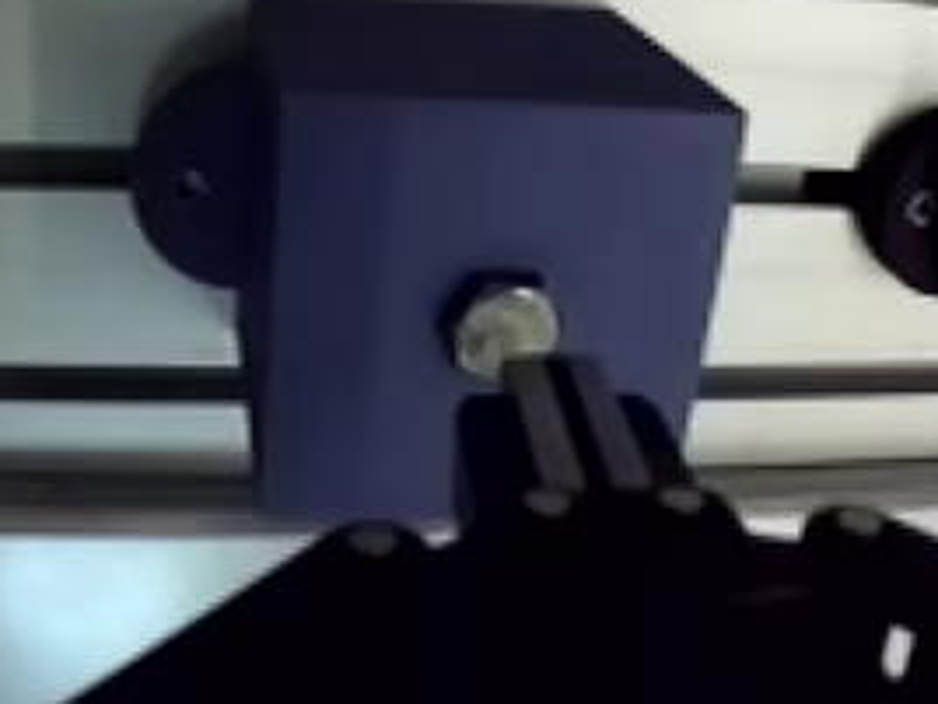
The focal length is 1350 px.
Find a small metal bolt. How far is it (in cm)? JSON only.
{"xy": [505, 309], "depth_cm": 21.0}
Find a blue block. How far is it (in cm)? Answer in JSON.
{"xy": [498, 145], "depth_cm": 20.3}
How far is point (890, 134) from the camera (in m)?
0.286
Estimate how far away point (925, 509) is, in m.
0.321
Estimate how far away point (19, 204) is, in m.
0.272
